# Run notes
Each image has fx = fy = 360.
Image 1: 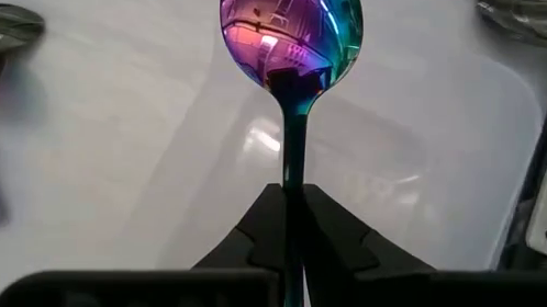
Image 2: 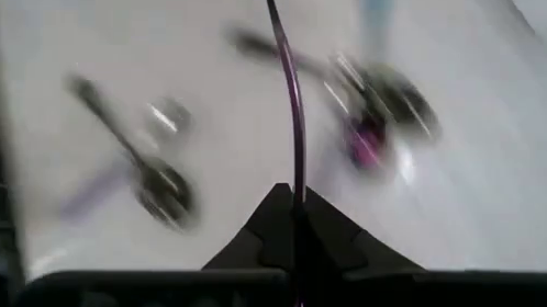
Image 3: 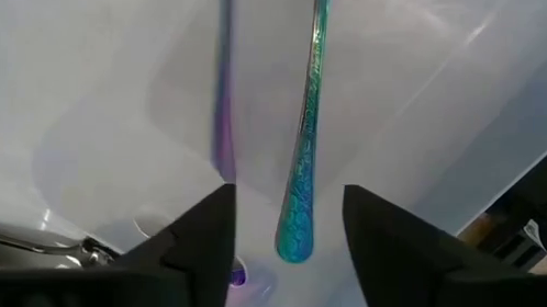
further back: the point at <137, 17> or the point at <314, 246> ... The point at <314, 246>.
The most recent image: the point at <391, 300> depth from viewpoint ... 0.079m.
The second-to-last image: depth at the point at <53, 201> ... 0.346m.
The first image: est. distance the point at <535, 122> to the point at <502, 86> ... 0.029m.
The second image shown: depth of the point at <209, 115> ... 0.338m.
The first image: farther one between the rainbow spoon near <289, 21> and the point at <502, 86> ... The point at <502, 86>.
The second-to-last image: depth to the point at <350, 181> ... 0.307m.
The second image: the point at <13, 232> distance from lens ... 0.347m.
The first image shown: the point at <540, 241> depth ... 0.185m.
